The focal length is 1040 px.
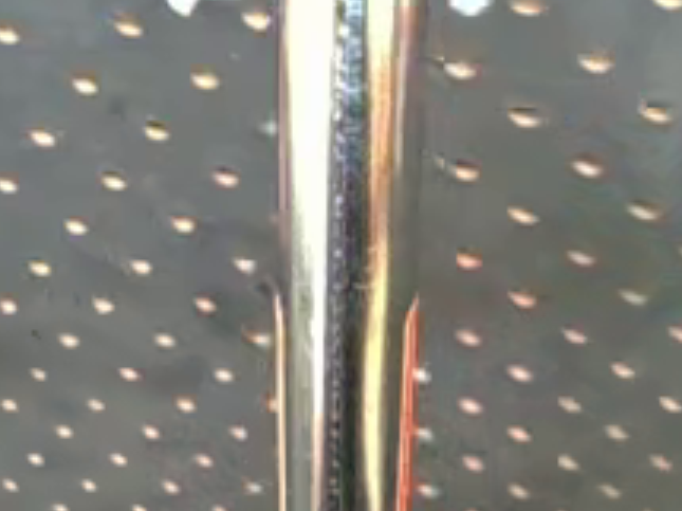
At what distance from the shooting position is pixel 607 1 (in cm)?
19.2

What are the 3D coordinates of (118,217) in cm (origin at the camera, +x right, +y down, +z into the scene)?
(-5.2, -0.9, 24.2)

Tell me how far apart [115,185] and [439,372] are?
0.095 metres

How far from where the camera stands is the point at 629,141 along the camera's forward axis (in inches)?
8.40

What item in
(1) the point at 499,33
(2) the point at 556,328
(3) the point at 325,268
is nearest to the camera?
(3) the point at 325,268

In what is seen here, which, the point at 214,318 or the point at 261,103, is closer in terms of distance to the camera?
the point at 261,103

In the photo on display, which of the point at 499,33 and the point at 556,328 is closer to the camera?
the point at 499,33

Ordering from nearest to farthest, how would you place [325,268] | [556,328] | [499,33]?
1. [325,268]
2. [499,33]
3. [556,328]

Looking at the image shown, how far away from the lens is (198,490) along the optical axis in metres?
0.316

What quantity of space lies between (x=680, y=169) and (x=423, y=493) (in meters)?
0.133

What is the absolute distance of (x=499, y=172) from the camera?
0.221m

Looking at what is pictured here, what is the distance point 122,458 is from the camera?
0.308m

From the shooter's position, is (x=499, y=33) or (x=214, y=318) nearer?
(x=499, y=33)

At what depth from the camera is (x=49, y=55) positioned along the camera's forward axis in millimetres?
213

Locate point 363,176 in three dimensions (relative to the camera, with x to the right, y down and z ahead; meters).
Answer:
(0.002, -0.006, 0.076)

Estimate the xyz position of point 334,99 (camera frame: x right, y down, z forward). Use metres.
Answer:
(0.000, -0.011, 0.074)

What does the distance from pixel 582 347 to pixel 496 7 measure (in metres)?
0.097

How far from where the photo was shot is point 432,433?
0.285m

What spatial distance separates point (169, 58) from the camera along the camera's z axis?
21.1 cm

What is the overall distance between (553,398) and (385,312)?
20.0cm

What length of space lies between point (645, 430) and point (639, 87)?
0.109 meters

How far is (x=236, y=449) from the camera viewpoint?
0.984 feet

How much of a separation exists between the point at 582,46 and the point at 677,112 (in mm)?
25
